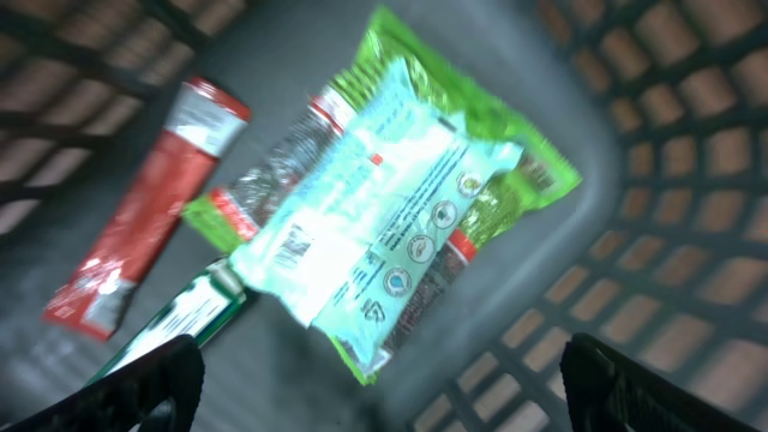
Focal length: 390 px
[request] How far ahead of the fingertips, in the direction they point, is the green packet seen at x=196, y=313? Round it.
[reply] approx. 3 inches
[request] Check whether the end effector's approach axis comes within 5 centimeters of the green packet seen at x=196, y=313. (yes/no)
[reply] no
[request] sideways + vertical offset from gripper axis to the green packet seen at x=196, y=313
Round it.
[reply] left by 4 inches, down by 2 inches
